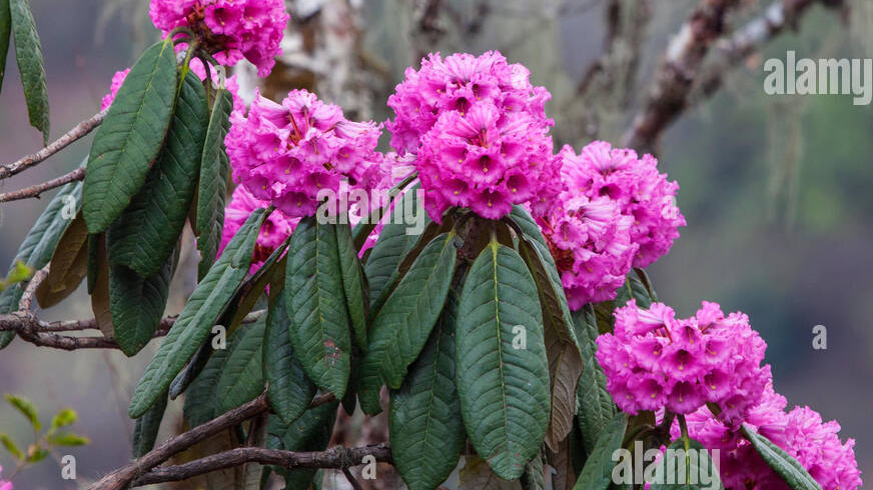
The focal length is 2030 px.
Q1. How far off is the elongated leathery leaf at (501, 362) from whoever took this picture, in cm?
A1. 109.9 centimeters.

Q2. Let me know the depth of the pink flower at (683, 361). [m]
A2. 1.071 meters.

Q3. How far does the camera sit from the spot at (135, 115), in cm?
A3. 117.2 centimeters.

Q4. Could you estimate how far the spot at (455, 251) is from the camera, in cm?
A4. 115.5 centimeters.

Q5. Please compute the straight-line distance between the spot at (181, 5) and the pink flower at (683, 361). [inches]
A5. 14.7 inches.

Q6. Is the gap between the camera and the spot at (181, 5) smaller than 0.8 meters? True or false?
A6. False.

